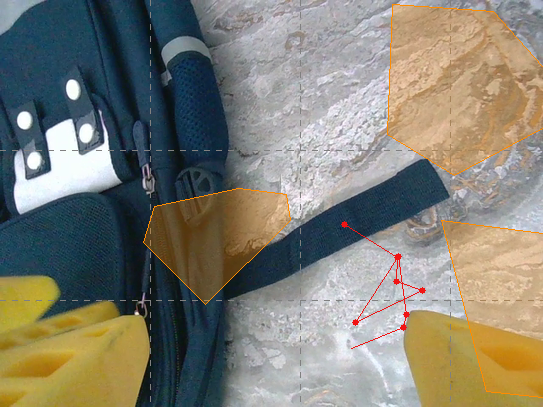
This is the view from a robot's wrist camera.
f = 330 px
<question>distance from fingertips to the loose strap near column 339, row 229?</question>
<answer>0.110 metres</answer>
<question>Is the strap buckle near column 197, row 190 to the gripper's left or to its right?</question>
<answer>Left</answer>
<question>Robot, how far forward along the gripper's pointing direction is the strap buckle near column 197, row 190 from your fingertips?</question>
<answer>0.099 metres</answer>
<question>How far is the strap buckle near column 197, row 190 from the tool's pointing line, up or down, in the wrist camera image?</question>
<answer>Up 0.001 metres</answer>
